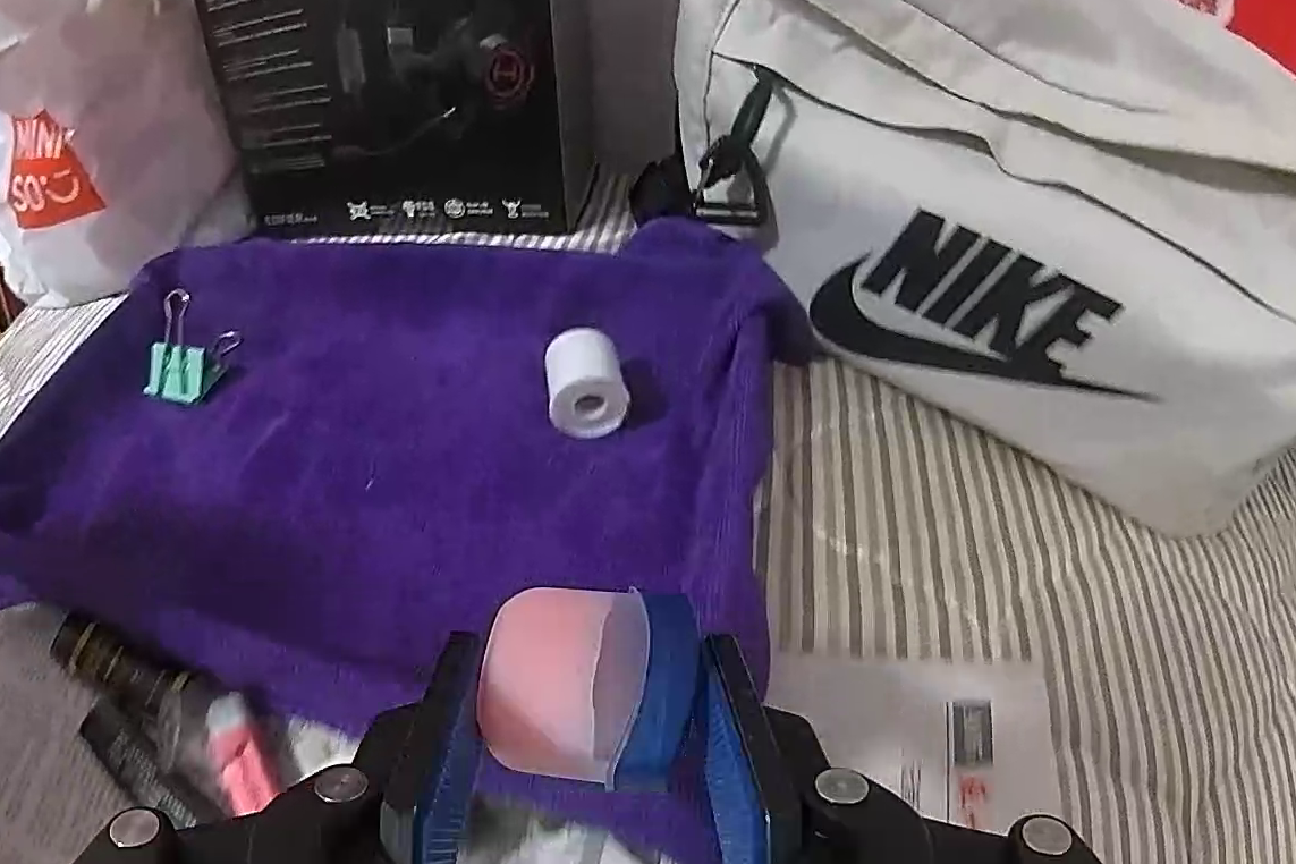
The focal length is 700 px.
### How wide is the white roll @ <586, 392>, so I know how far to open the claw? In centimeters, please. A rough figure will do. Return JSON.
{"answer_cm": 3}

